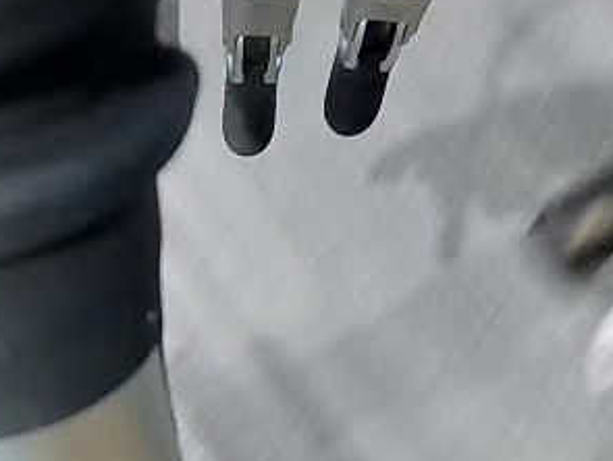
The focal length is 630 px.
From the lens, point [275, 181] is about 54.9 cm away.
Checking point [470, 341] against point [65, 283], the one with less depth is point [65, 283].
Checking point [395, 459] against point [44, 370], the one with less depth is point [44, 370].
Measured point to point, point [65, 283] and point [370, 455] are 52.2 cm apart.
